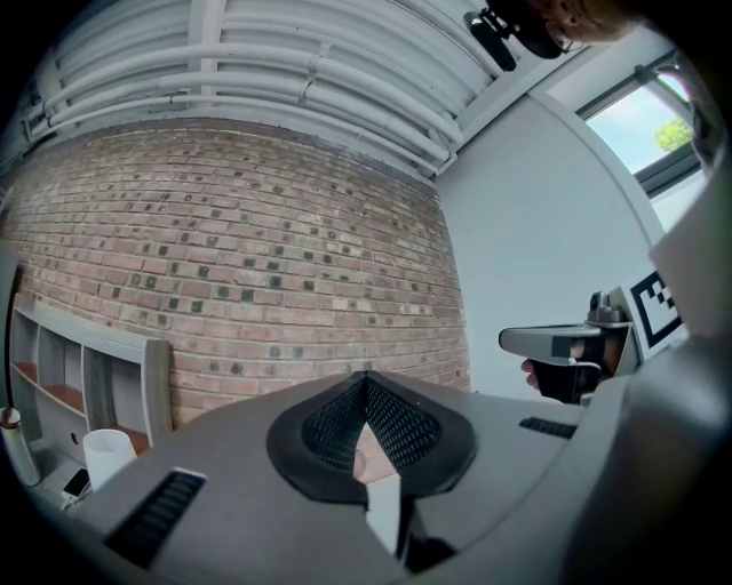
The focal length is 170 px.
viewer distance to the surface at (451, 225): 1163 mm
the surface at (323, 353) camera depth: 562 mm
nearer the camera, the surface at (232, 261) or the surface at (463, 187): the surface at (232, 261)
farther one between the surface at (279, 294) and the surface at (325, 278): the surface at (325, 278)
